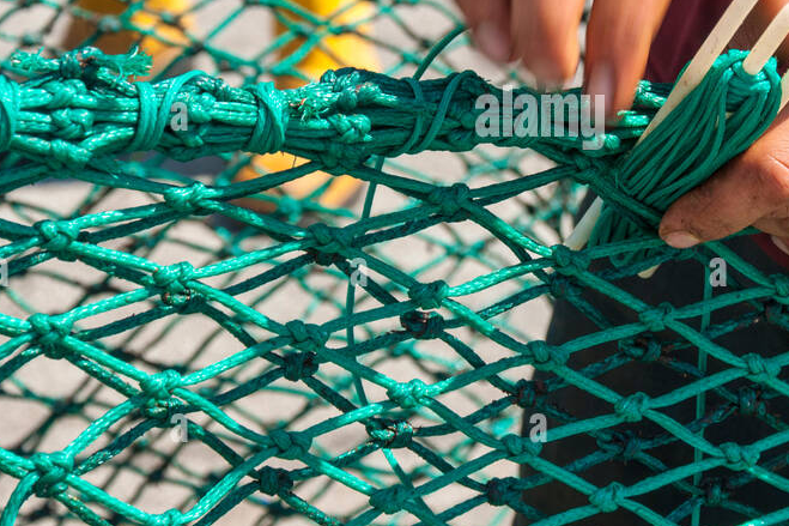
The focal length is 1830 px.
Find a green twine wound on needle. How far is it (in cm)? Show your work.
Pixel: (690, 146)
Edge pixels: (592, 245), (775, 60)
Span in pixels = sqrt((775 - 592)^2 + (245 - 60)^2) = 260 px
Real span ≈ 10.2 cm
Depth = focal length * real span / span in pixels = 1830 * 10.2 / 260 = 71.8 cm
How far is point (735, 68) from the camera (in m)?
0.699
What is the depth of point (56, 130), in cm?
70.8
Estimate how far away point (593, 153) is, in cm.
74.7
